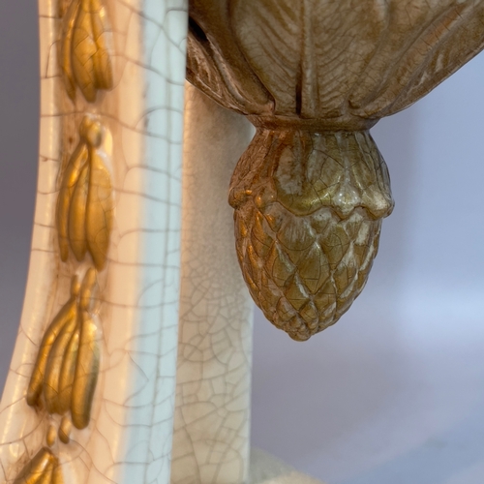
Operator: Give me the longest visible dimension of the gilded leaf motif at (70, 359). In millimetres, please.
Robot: roughly 35 mm
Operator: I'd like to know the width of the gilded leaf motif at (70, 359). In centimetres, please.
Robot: roughly 1.2 cm
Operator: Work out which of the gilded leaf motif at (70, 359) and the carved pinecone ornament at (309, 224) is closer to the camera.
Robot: the gilded leaf motif
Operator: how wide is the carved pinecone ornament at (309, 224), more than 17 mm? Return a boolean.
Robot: true
